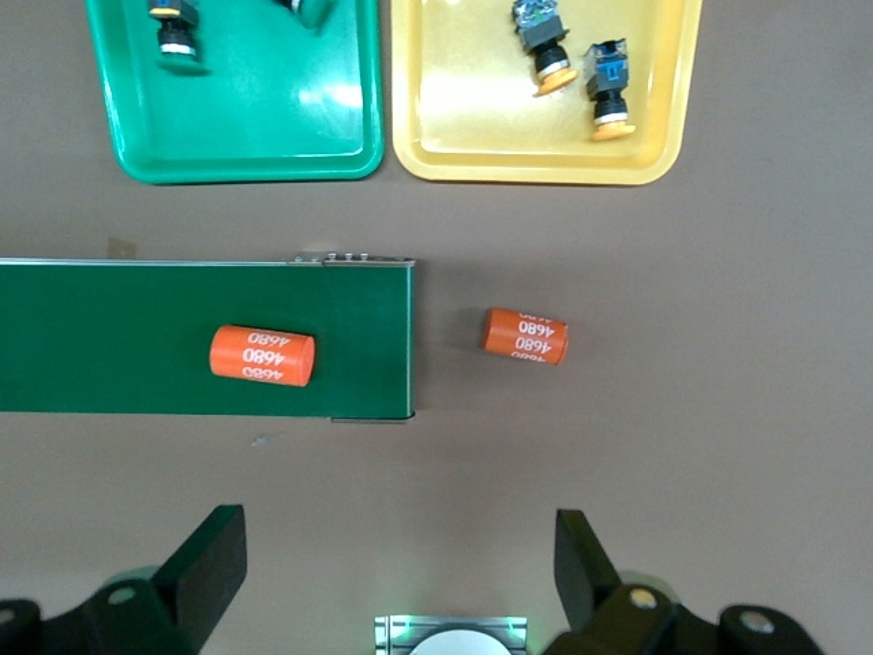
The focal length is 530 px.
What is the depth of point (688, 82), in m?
0.47
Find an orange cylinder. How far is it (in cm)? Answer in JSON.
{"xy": [247, 354], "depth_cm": 47.1}
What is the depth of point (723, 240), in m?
0.53
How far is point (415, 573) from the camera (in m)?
0.66
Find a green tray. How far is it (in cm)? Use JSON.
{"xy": [283, 105], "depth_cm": 49.9}
